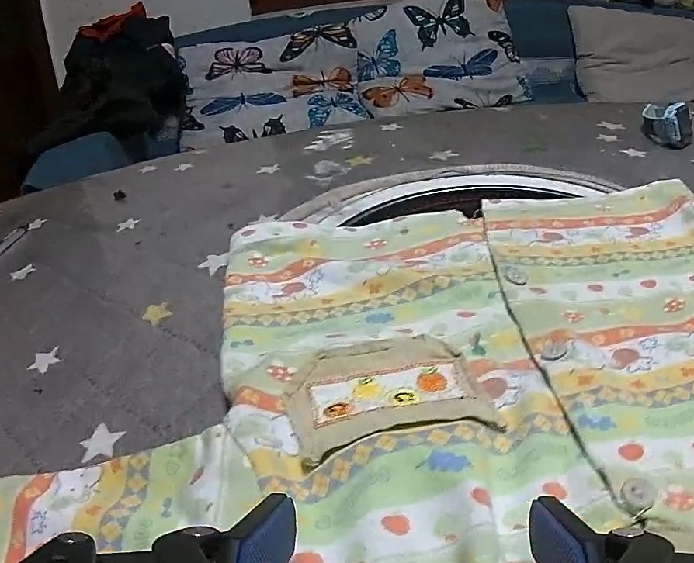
**I need to know which is nearer the camera, pixel (320,91) or the desk near (61,318).**
desk near (61,318)

**Looking from the camera, how much further away is pixel (424,8) than pixel (430,143) in mm? Just the number.**
1300

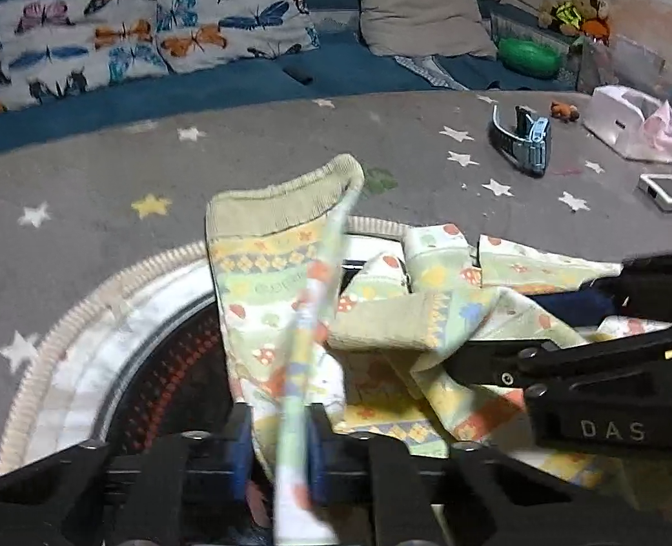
**I need to know which is nearer the camera, the ribbed cuff near (286,197) or the round woven mat near (63,355).**
round woven mat

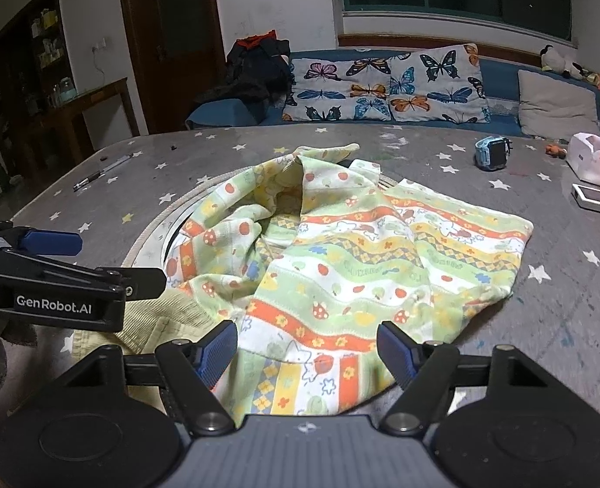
**I need to know which is nearer the camera, the blue watch near (493,153) or the garment near (351,264).**
garment

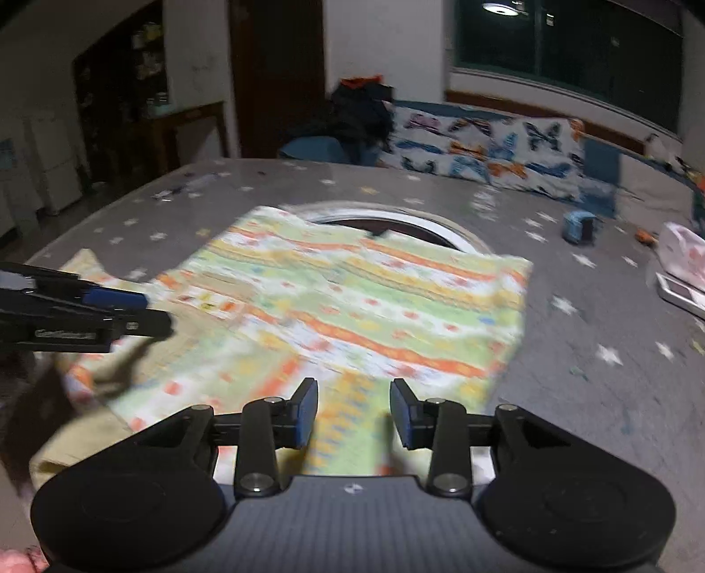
**I need to know which is nearer the camera, pixel (229,526) or pixel (403,317).**
pixel (229,526)

